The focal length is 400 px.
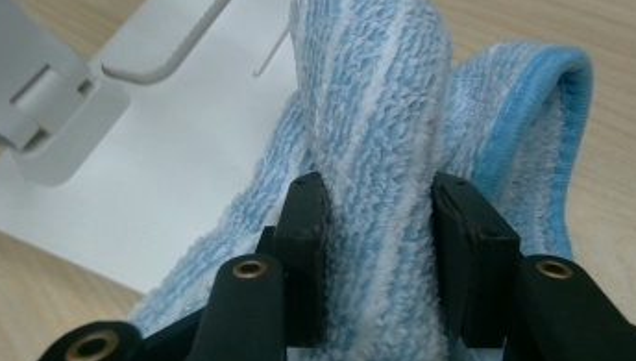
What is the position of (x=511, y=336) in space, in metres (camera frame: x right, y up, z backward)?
(0.031, -0.025, -0.062)

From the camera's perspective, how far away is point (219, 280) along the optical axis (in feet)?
0.210

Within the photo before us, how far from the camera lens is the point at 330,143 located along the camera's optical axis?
3.38 inches

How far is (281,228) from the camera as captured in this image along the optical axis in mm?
71

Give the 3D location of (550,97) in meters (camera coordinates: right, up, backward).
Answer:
(0.057, 0.021, -0.096)

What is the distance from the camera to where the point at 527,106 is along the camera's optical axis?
0.276 feet

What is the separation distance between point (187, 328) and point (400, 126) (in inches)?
2.05

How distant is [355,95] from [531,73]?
0.128 ft

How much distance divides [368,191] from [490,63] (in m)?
0.043

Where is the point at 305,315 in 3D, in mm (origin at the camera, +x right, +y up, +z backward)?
(-2, -23, -70)

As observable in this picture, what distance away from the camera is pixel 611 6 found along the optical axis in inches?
6.68

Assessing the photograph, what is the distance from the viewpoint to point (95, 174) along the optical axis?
0.173 m

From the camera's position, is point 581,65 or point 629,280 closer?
point 581,65

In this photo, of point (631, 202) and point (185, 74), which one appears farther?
point (185, 74)

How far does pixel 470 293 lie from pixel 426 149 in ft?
0.096

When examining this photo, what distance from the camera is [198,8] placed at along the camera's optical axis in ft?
0.705

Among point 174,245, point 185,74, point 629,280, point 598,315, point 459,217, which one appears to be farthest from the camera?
point 185,74

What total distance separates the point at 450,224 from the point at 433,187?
0.012m

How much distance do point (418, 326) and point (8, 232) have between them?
0.554ft

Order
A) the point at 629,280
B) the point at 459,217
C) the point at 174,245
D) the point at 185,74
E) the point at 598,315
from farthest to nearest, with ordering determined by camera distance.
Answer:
the point at 185,74
the point at 174,245
the point at 629,280
the point at 459,217
the point at 598,315

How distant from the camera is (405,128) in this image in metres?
0.079

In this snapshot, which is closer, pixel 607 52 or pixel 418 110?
pixel 418 110

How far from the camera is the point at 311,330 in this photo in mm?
70
